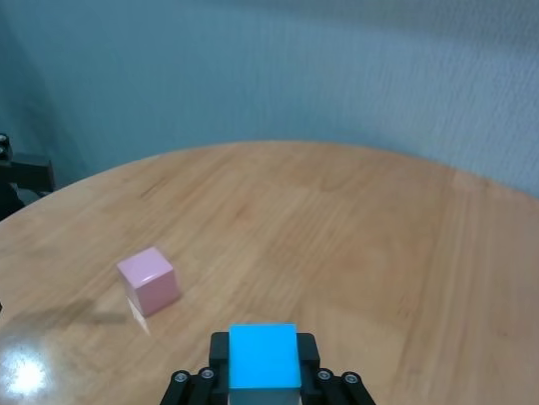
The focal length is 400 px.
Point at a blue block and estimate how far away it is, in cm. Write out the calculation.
Position in the image: (264, 370)
Edges: (229, 371), (298, 371)
Size in pixels = 298 - 229 = 69 px
Physical size ~ 2.6 cm
Distance = focal length * physical size / size in pixels = 400 * 2.6 / 69 = 15.1 cm
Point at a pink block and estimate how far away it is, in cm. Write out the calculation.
Position in the image: (147, 272)
Edges: (137, 254), (162, 307)
Size in pixels = sqrt((162 - 137)**2 + (307 - 254)**2) = 59 px
Physical size ~ 4.1 cm
Distance = focal length * physical size / size in pixels = 400 * 4.1 / 59 = 27.8 cm
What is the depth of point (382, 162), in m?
0.431
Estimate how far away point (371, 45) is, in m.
0.417
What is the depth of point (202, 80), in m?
0.630
